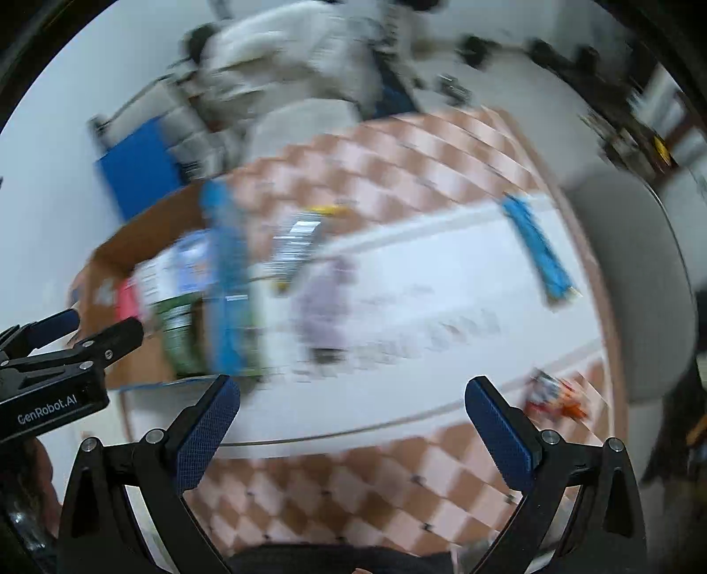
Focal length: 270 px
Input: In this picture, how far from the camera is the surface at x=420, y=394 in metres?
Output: 0.298 m.
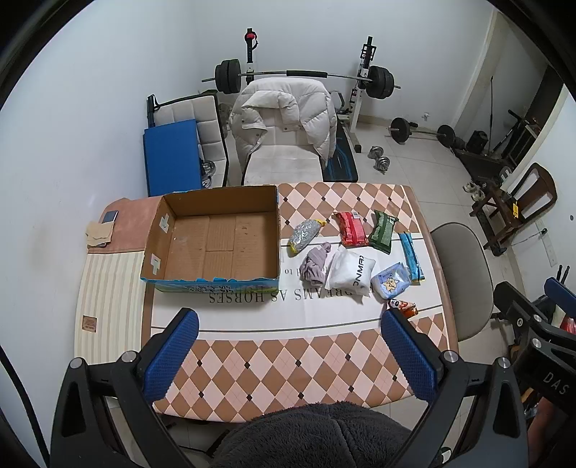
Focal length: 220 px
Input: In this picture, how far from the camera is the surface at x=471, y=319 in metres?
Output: 0.447 m.
